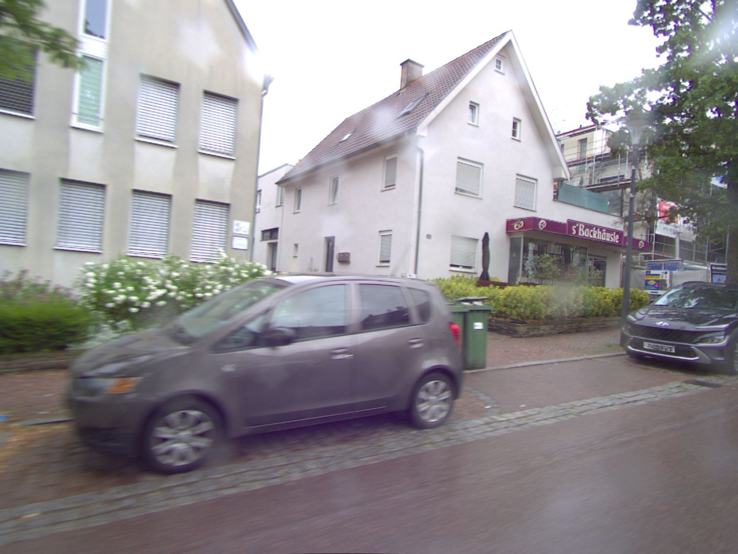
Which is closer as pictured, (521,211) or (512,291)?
(512,291)

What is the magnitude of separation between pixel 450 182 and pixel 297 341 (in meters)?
13.4

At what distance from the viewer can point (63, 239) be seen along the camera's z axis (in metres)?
10.3

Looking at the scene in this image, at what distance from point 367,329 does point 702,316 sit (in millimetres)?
6812

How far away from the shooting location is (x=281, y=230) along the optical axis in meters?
24.2

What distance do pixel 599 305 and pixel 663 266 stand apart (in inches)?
316

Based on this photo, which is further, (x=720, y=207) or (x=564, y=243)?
(x=564, y=243)

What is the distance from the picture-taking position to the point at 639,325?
8795 millimetres

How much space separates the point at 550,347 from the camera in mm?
9733

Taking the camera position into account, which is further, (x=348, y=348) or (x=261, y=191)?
(x=261, y=191)

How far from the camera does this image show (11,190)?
9.73 meters

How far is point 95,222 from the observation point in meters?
10.6

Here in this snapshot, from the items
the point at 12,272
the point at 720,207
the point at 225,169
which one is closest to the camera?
the point at 12,272

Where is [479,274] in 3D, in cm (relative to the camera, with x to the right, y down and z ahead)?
(377, -6, 1589)

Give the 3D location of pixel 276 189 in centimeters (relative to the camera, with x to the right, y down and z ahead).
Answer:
(-519, -471, 2525)

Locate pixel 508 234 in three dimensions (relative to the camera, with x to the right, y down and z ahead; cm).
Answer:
(548, -159, 1815)

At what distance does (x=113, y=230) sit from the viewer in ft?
35.1

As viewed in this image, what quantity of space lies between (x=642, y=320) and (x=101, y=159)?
477 inches

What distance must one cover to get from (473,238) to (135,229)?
452 inches

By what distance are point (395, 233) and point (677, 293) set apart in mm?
8988

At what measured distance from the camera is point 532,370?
7583 millimetres

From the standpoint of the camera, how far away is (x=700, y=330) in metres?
8.25

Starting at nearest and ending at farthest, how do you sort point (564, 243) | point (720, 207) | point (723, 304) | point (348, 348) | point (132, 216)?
point (348, 348), point (723, 304), point (132, 216), point (720, 207), point (564, 243)
